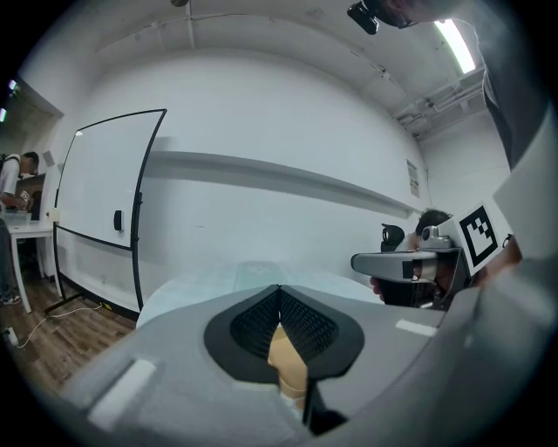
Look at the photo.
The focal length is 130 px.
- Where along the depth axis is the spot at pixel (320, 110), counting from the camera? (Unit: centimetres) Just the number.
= 105.4
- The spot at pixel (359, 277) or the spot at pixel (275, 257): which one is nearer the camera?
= spot at pixel (275, 257)
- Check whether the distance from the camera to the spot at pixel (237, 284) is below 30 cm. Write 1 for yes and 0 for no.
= 0
